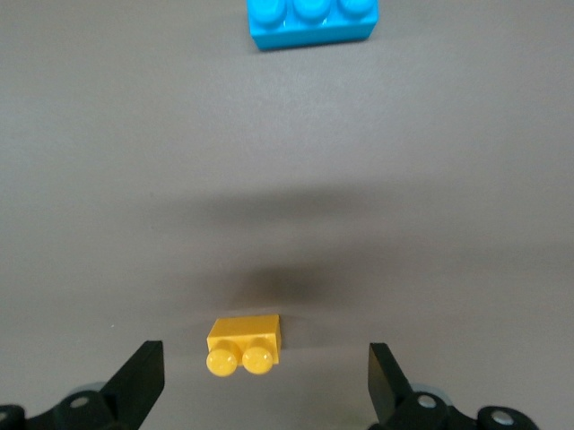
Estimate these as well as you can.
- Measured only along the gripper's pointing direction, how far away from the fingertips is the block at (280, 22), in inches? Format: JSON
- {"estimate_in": 4}
